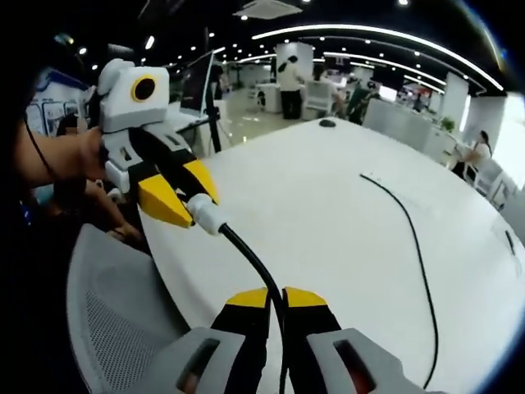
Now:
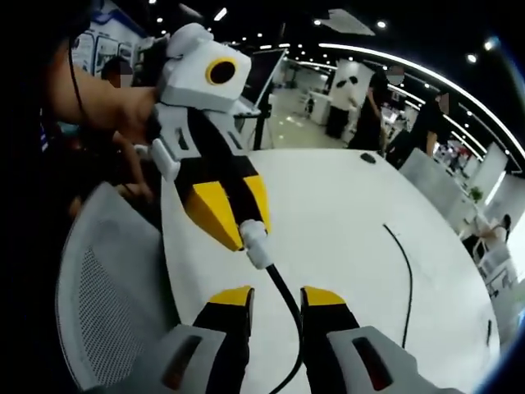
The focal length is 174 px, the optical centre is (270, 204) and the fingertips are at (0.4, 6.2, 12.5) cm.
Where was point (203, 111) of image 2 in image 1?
[141, 126]
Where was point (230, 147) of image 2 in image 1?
[168, 146]
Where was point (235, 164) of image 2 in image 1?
[174, 157]
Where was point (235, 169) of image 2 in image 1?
[176, 161]
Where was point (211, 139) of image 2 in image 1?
[150, 146]
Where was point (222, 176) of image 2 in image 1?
[164, 170]
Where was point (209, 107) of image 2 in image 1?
[144, 121]
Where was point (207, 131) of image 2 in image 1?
[147, 140]
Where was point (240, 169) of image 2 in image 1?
[180, 159]
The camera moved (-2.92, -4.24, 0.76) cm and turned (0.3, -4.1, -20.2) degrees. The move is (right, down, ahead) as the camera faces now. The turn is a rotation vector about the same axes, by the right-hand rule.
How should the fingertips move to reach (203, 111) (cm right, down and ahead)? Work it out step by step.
Same point in image 1: (141, 126)
Lens distortion: too large to triangulate
Estimated depth ≈ 13.2 cm
Right of the camera ≈ -6.0 cm
Down from the camera ≈ -8.4 cm
Offset = (right, down, depth) - fingertips = (-6.0, -8.4, 13.2) - (0.4, 6.2, 12.5) = (-6.4, -14.6, 0.7) cm
Is that point where the fingertips would close? no
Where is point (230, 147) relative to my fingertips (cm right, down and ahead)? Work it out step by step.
Same point in image 1: (168, 146)
Lens distortion: too large to triangulate
Estimated depth ≈ 13.6 cm
Right of the camera ≈ -3.3 cm
Down from the camera ≈ -4.7 cm
Offset = (right, down, depth) - fingertips = (-3.3, -4.7, 13.6) - (0.4, 6.2, 12.5) = (-3.7, -10.9, 1.1) cm
Is that point where the fingertips would close? no
